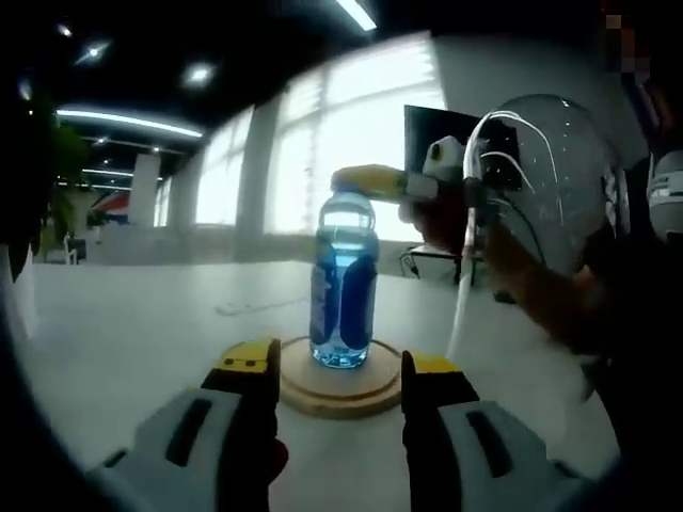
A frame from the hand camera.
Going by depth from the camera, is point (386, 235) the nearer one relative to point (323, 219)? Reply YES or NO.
NO
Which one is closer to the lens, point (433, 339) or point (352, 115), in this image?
The nearer one is point (433, 339).
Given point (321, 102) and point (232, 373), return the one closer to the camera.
Looks like point (232, 373).
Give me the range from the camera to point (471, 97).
I'd estimate 43.0 inches.
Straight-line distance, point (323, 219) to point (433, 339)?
roughly 10.4 inches
